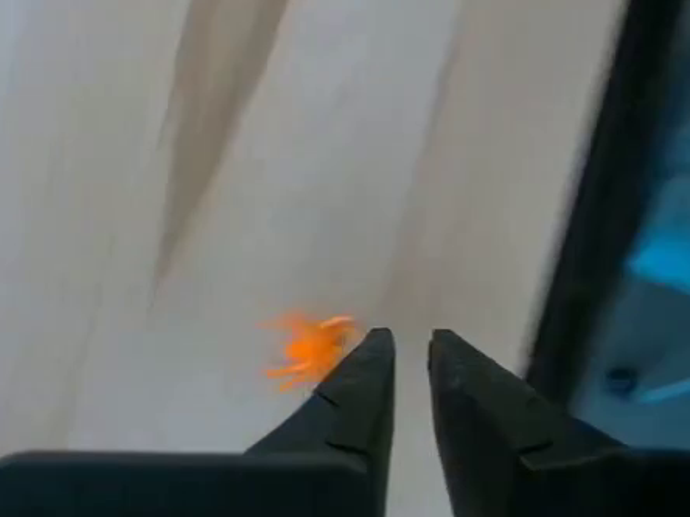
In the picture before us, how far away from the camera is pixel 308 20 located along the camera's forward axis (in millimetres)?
162

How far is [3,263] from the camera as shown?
0.164 meters

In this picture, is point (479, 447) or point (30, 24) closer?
point (479, 447)

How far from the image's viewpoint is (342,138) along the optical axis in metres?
0.164

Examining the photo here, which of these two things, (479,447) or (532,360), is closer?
(479,447)

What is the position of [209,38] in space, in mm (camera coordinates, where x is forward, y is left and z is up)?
(162, 43, 70)

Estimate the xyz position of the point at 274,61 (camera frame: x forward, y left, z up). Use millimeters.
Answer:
(163, 22, 63)

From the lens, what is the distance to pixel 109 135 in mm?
163

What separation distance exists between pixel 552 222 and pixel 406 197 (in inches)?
1.98

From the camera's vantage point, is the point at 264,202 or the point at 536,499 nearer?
the point at 536,499

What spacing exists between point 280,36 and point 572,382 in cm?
15.1

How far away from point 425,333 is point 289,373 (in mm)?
47

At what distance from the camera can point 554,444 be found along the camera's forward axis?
5.9cm

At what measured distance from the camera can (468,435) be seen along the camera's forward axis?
0.254ft

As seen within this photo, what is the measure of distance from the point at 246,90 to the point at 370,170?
4.7 centimetres

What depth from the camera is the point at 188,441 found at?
0.168 meters

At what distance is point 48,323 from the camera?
0.165 metres

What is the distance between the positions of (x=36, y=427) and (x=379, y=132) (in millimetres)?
147

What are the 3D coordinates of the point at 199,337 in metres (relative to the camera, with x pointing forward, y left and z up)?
(0.166, 0.047, -0.026)

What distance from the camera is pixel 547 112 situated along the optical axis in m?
0.165

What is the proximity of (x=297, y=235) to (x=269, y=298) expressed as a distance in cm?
2.3
